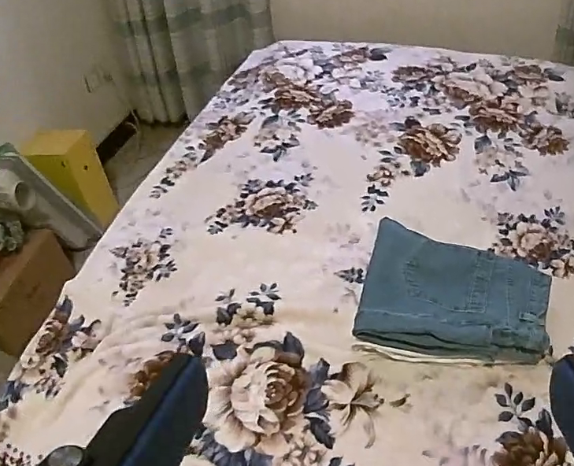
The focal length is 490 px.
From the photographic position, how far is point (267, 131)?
124.8 cm

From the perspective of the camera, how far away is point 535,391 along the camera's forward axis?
64.3cm

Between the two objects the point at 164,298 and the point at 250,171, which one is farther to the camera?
the point at 250,171

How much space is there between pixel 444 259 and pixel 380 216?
0.22m

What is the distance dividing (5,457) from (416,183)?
995 millimetres

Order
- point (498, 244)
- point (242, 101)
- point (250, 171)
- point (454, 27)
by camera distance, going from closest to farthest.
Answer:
1. point (498, 244)
2. point (250, 171)
3. point (242, 101)
4. point (454, 27)

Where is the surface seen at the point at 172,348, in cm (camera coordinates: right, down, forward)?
(-20.1, 19.7, 80.2)

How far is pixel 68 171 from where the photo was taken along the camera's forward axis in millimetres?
1614

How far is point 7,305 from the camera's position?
1.33 metres

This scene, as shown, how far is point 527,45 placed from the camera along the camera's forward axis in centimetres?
154.9

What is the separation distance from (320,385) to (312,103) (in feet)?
2.78

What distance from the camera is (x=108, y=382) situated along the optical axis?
0.77 m

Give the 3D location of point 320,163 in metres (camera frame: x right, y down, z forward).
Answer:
(0.077, -0.162, 1.114)

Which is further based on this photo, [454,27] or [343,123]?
[454,27]

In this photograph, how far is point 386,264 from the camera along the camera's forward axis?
0.77m

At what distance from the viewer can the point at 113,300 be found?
921 mm

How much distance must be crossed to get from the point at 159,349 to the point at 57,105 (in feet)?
4.84

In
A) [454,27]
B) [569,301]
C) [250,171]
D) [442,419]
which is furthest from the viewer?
[454,27]

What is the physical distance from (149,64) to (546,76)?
1671 millimetres

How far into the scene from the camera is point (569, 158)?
1.01 m

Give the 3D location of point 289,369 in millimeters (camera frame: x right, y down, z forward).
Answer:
(0, 214, 740)

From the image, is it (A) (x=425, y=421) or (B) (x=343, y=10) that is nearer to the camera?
(A) (x=425, y=421)

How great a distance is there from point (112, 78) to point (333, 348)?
74.39 inches
